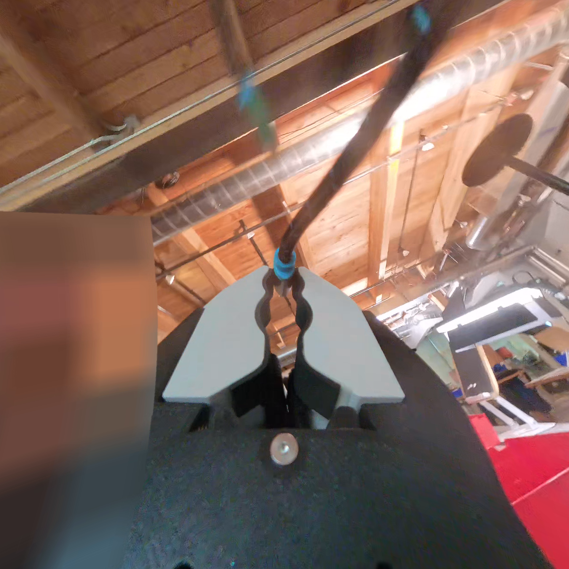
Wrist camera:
Q1. Going by depth from the camera, is the point at (382,406) the nearer one relative to the ribbed metal duct located at (308,160)? Return a boolean.
A1. true

Q2. Give an estimate of the distance between the point at (514,232) and the ribbed metal duct located at (308,160). (in feet)
A2. 16.2ft

Q3. Depth reading at the point at (222,199)? (in feet)
A3. 6.1ft

Q4. Is the point at (239,91) nearer to the camera than the point at (514,232), or the other way round?
A4. the point at (239,91)

Q5. How much extra depth does the point at (484,59) have over the point at (357,531)? (in feet)
A5. 5.7ft

Q6. camera to the point at (548,419) distance pls
(in feet)
A6. 11.3ft

